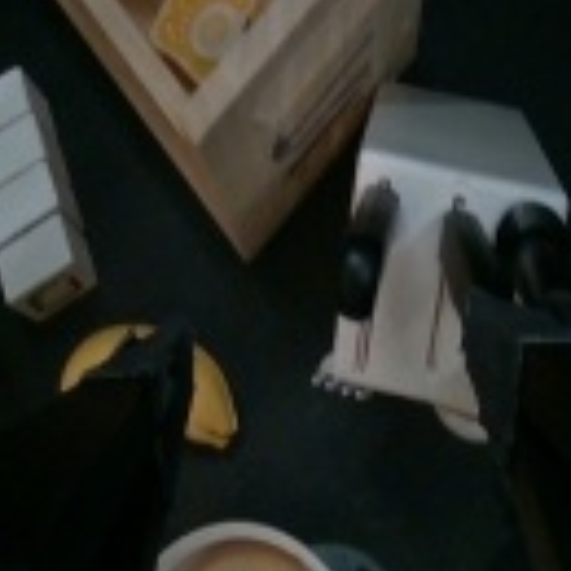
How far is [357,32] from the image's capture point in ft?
0.943

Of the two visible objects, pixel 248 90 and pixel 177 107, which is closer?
pixel 248 90

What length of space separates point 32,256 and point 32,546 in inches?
10.78

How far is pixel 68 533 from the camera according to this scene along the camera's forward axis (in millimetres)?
82

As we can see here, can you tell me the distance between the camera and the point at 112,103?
0.379 m

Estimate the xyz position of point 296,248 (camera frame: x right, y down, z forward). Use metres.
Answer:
(0.006, -0.015, 0.355)

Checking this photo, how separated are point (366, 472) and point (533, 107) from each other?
0.165 metres

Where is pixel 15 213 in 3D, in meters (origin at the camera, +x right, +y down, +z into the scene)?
(-0.131, -0.026, 0.334)

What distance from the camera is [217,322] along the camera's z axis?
1.157ft

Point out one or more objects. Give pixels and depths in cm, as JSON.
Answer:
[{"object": "white knife block", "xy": [437, 239], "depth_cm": 22.3}, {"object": "cleaver handle", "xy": [362, 265], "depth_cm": 18.6}]

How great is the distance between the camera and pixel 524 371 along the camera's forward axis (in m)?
0.116

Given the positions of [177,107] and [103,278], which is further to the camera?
[103,278]

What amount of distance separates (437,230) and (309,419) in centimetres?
13.9

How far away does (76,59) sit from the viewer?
38.6cm

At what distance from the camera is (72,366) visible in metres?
0.335

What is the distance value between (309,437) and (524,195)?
0.159 meters

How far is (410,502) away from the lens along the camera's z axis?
1.077 feet

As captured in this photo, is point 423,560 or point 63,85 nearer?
point 423,560
